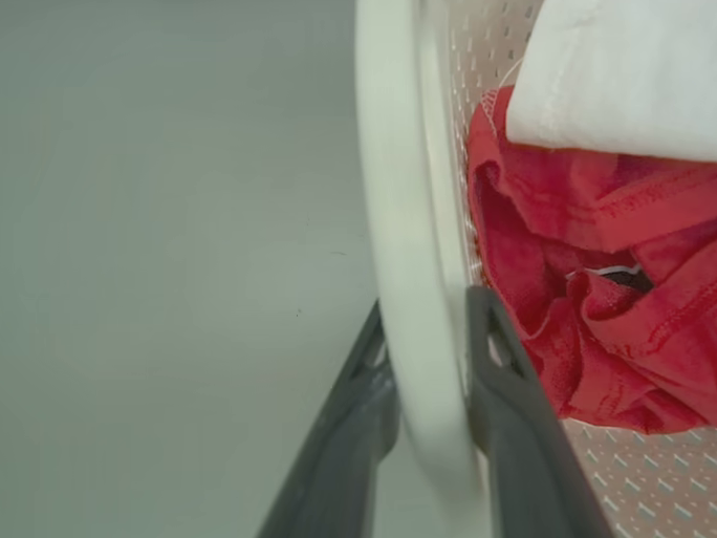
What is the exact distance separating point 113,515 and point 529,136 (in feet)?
1.129

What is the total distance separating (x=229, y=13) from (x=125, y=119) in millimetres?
90

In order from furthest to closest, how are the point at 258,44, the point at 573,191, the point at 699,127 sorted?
the point at 258,44, the point at 573,191, the point at 699,127

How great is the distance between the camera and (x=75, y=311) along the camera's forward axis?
0.340 m

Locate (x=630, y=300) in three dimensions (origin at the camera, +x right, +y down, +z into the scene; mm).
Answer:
(87, 10, 154)

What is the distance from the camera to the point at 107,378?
33.8cm

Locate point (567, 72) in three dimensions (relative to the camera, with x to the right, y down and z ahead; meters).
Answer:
(0.054, -0.051, 0.127)

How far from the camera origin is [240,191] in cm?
29.8

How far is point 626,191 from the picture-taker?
13.8 centimetres

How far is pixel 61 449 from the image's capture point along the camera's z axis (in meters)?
0.344

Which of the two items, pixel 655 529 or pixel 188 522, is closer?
pixel 655 529

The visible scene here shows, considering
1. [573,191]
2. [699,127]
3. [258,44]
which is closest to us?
[699,127]

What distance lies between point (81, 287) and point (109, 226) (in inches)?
1.69

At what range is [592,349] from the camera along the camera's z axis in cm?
16.0

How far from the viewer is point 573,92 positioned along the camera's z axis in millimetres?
127

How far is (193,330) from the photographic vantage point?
0.315 meters

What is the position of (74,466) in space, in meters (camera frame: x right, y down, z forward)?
(-0.178, 0.125, 0.343)

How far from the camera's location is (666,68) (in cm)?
11.5

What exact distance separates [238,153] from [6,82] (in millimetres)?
160

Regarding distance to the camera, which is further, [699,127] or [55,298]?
[55,298]

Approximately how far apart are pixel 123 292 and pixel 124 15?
0.168 metres

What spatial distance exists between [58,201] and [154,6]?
0.133 metres

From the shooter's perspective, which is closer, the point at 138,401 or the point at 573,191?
the point at 573,191
